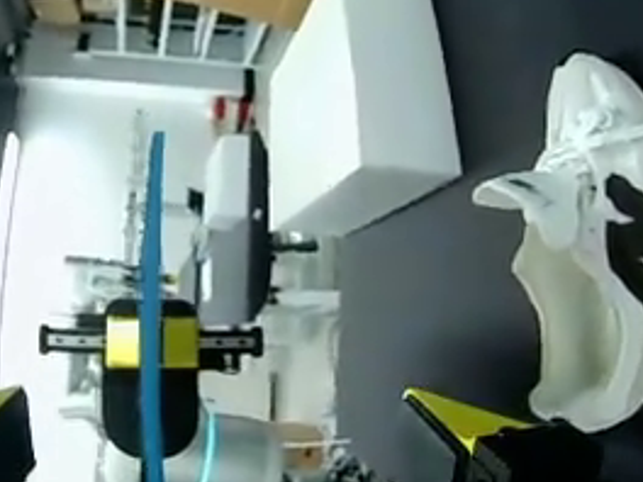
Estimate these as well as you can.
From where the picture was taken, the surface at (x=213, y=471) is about 41 cm away.
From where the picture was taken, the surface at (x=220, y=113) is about 505 cm away.
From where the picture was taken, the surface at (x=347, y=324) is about 92 cm away.
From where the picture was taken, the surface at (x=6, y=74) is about 436 cm away.
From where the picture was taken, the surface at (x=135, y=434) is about 31 cm away.
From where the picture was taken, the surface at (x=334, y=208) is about 75 cm away.
